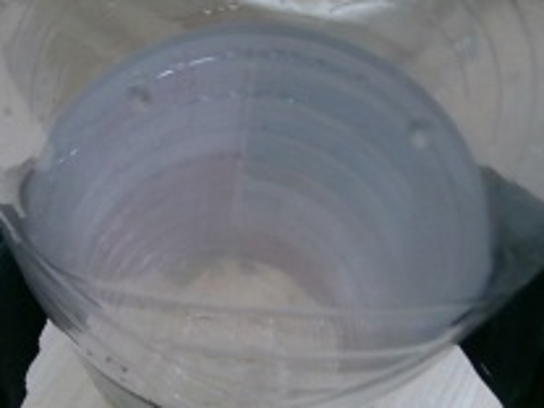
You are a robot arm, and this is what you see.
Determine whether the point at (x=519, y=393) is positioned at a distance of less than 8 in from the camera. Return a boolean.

true

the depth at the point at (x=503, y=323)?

The camera is 3.4 in from the point at (x=503, y=323).

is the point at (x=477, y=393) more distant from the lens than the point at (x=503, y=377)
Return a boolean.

true

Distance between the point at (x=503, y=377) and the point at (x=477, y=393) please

The distance is about 7.1 in.

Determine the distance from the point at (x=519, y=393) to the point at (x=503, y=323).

About 0.4 in, straight-line.

